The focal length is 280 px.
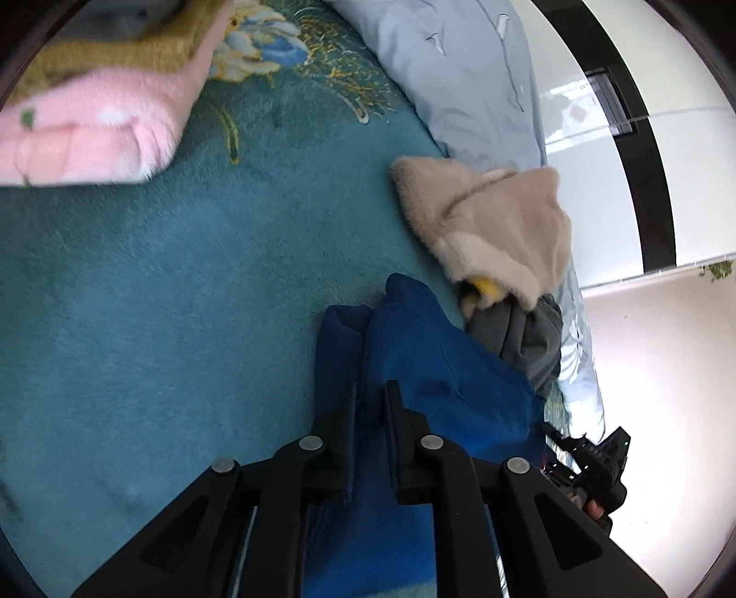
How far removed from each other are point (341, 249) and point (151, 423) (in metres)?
0.168

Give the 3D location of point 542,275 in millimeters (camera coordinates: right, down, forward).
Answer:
(243, -60, 335)

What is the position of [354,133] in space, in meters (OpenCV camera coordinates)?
(-0.012, -0.182, 0.237)

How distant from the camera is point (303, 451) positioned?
73 mm

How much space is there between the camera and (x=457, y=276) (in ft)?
0.810

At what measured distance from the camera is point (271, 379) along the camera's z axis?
15.2 centimetres

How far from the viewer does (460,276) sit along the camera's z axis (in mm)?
247

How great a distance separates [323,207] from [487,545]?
0.210m

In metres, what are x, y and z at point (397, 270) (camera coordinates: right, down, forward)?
(0.027, -0.042, 0.246)

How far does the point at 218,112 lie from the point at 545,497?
0.849 feet

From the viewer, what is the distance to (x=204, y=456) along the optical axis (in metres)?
0.115

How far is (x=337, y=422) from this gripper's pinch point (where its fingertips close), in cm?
4.0

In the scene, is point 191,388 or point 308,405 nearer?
point 191,388

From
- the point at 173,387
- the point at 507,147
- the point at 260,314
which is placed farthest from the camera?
the point at 507,147

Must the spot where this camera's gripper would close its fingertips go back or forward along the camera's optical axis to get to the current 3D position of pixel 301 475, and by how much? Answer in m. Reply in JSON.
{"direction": "back", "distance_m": 0.066}

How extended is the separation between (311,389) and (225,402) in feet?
0.182

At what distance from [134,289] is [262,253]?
0.079 metres

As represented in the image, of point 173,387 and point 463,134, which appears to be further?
point 463,134

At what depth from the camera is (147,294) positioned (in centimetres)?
10.8

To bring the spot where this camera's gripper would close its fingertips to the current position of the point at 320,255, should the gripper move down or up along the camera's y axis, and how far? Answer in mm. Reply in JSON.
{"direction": "up", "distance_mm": 78}

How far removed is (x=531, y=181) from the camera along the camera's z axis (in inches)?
14.00

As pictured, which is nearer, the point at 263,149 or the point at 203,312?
the point at 203,312

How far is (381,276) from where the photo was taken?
0.230 meters

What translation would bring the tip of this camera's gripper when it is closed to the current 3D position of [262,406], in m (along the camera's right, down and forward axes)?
(-0.058, 0.015, 0.014)

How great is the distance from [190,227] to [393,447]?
14.5cm

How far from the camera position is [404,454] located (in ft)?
0.253

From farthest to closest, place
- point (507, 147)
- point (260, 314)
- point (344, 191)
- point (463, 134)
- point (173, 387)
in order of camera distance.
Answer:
point (507, 147), point (463, 134), point (344, 191), point (260, 314), point (173, 387)
